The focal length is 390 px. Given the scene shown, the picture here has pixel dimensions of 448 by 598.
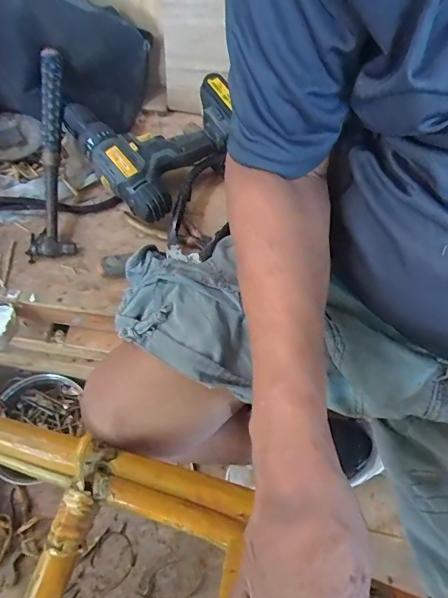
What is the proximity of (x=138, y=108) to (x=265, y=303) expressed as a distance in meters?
0.53

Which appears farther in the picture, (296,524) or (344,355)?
(344,355)

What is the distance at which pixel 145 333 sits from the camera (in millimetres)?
367

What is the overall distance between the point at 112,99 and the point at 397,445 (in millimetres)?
605

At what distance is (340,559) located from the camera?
0.658 ft

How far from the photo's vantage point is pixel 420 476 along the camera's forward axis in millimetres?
382

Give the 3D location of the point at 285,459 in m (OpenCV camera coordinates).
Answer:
(0.035, 0.092, 0.225)

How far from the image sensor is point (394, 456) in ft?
1.33

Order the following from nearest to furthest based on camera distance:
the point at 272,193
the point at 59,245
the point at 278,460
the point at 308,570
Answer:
the point at 308,570, the point at 278,460, the point at 272,193, the point at 59,245

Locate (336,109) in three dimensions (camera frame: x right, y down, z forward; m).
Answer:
(0.075, -0.126, 0.261)

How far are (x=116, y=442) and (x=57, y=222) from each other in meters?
0.31

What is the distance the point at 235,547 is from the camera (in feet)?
0.92

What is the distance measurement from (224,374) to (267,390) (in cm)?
10.3

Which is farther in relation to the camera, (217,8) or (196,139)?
(217,8)

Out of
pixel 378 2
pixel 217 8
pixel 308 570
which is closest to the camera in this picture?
pixel 378 2

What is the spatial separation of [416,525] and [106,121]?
2.260ft

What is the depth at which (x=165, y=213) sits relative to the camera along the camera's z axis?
0.52 m

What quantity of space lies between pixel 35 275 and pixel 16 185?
14.2cm

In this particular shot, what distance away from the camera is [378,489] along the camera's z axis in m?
0.65

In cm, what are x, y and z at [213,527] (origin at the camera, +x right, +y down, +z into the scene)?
(-0.8, 18.3, 31.4)

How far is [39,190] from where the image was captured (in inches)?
21.27

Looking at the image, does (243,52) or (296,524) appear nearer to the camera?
(296,524)

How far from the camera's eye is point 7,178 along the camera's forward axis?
546mm
